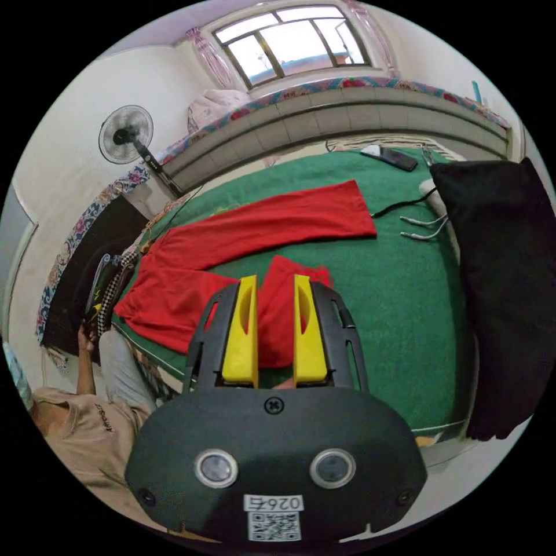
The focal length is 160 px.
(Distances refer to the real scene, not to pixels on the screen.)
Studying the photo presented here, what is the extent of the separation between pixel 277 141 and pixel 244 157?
0.34m

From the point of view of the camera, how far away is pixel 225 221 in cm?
50.5

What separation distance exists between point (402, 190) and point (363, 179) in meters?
0.12

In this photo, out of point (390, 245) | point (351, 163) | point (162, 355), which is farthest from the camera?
point (351, 163)

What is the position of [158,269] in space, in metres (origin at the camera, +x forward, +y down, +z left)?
(0.515, -0.045, 0.461)

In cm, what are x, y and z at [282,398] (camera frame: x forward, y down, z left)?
(4.5, 3.9, -0.1)

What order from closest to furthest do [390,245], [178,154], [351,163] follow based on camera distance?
[390,245] → [351,163] → [178,154]

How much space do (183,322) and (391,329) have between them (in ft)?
1.46

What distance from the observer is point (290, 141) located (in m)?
1.04

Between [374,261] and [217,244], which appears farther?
[217,244]

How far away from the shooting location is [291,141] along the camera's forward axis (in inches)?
40.78

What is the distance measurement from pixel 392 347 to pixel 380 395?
71 millimetres

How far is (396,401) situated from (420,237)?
293 mm

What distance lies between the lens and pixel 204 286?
0.38m

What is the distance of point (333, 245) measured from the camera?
1.035ft

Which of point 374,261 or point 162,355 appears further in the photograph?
point 162,355

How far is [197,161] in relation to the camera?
122.6 centimetres

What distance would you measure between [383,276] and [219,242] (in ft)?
1.46

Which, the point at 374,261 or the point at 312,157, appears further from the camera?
the point at 312,157

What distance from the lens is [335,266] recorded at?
292 millimetres

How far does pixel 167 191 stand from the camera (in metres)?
1.53

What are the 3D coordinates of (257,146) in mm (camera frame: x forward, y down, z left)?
(1108, -1162, 188)

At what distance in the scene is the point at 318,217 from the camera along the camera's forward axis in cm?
35.2
